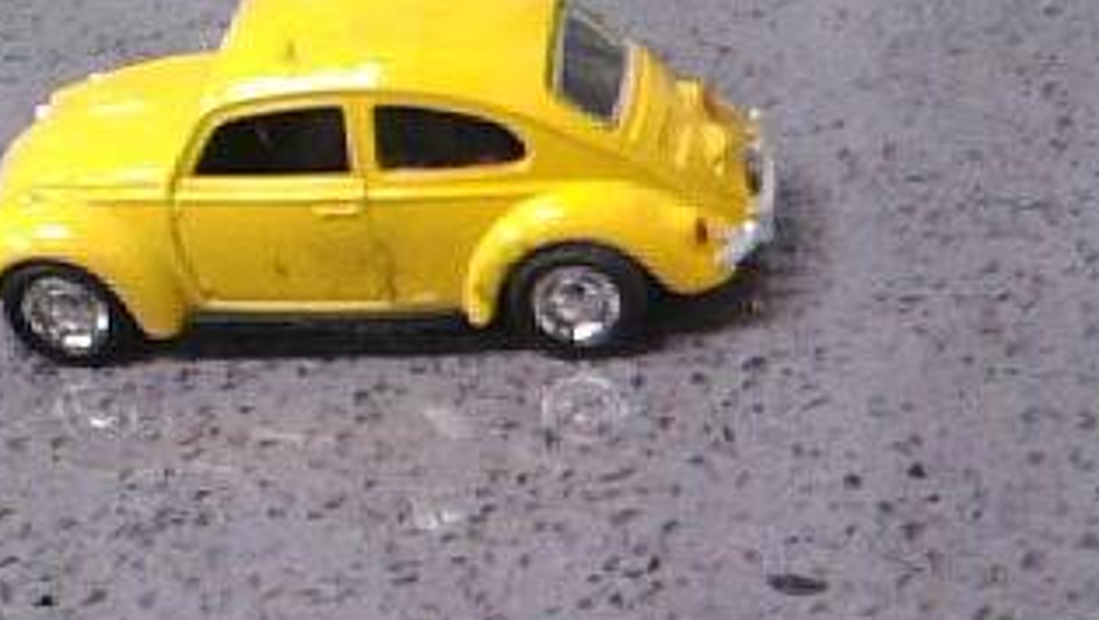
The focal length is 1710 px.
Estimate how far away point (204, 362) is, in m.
0.234
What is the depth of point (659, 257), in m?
0.215
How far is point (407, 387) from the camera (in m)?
0.224
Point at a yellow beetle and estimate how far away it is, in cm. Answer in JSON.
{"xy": [404, 141], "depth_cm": 21.4}
